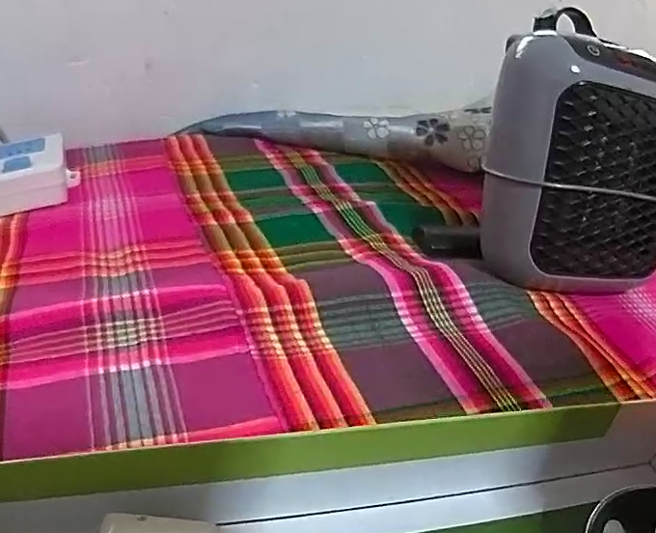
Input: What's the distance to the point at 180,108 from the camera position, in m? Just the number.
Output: 0.463
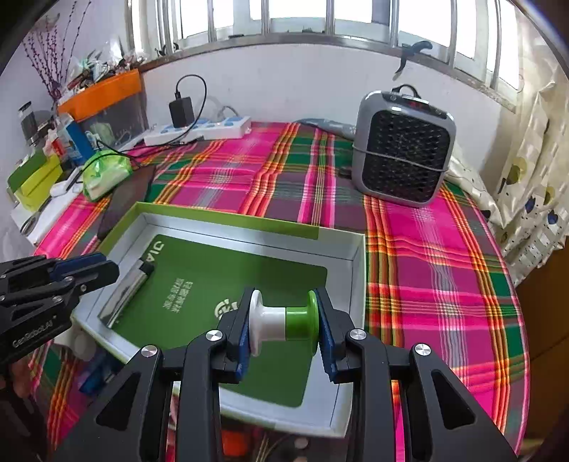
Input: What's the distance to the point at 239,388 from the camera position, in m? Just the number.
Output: 0.121
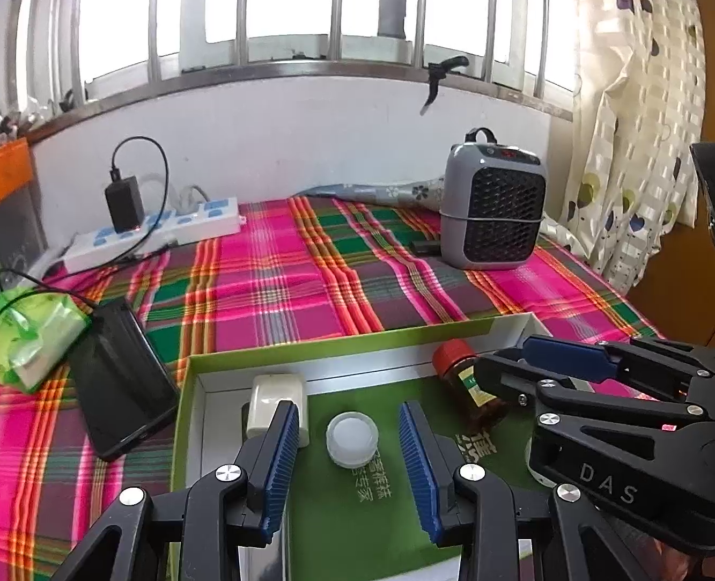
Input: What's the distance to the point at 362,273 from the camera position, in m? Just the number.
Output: 0.310
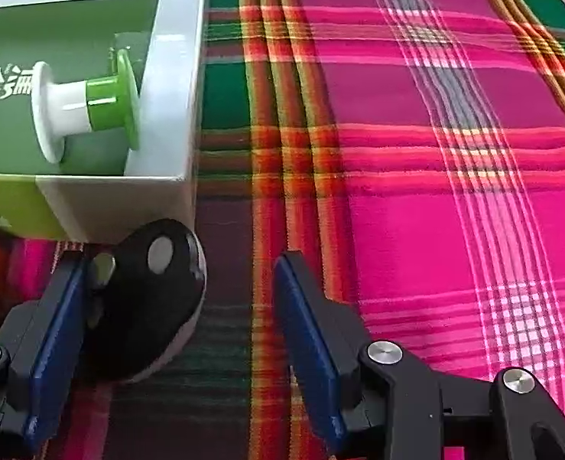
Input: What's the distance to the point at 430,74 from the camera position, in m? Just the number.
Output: 0.185
